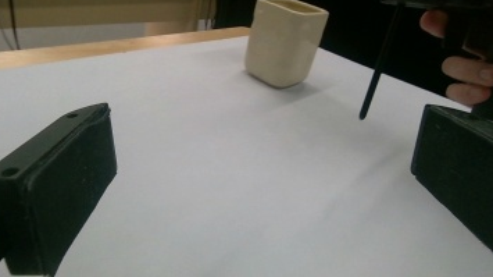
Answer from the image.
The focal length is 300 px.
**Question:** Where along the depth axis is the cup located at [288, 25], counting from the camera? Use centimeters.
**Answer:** Close to 38.3cm.

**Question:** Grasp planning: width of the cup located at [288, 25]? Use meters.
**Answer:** I'd put it at 0.096m.

